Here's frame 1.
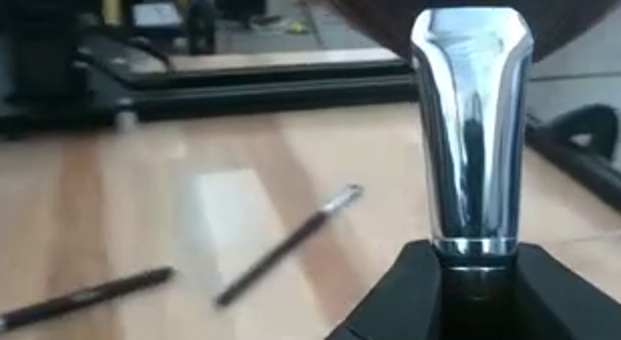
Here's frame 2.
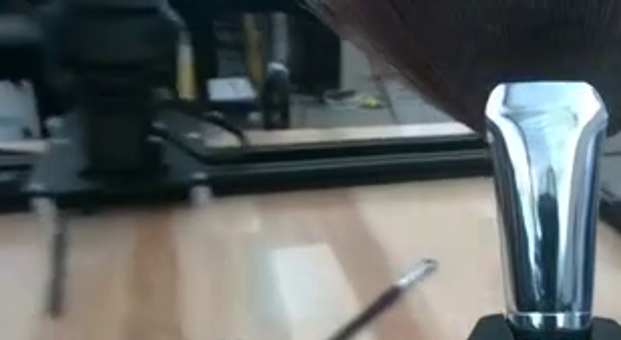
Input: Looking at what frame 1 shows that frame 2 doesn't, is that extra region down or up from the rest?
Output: Down.
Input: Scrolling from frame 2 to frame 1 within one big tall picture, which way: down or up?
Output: Down.
